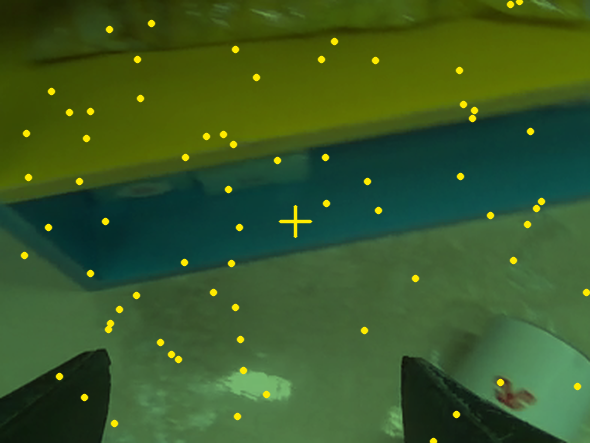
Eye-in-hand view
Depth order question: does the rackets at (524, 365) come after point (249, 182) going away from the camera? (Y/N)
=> N
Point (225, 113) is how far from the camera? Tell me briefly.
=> 253 mm from the camera.
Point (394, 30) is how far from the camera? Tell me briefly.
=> 264 mm from the camera.
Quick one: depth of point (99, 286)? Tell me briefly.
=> The depth is 369 mm.
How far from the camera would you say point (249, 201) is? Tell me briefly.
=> About 382 mm from the camera.
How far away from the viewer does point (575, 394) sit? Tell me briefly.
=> I'd estimate 277 mm.
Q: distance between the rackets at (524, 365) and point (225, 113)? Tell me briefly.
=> roughly 186 mm
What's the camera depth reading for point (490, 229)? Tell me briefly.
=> It's roughly 379 mm from the lens.
